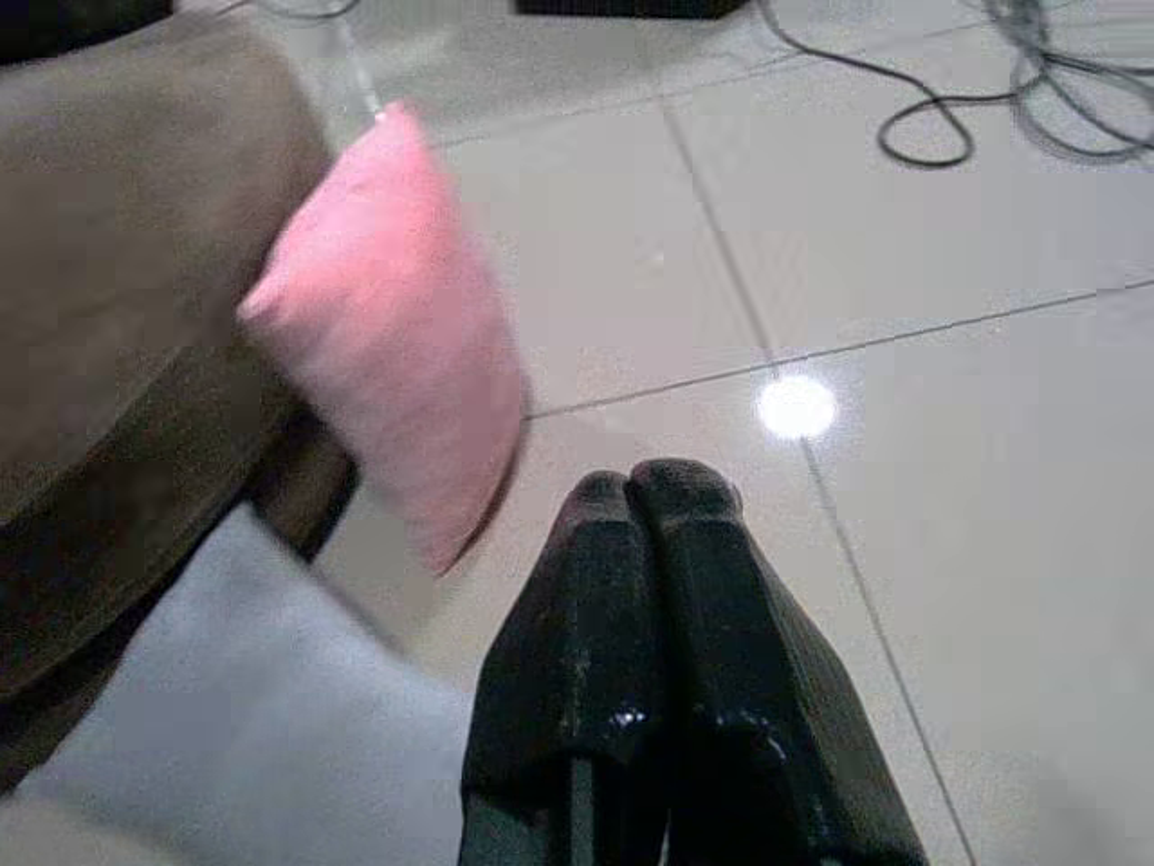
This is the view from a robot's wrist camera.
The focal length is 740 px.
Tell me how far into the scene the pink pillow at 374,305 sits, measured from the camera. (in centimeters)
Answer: The camera is 56.0 centimeters from the pink pillow at 374,305.
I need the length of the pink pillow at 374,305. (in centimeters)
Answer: I'd put the pink pillow at 374,305 at 31.5 centimeters.
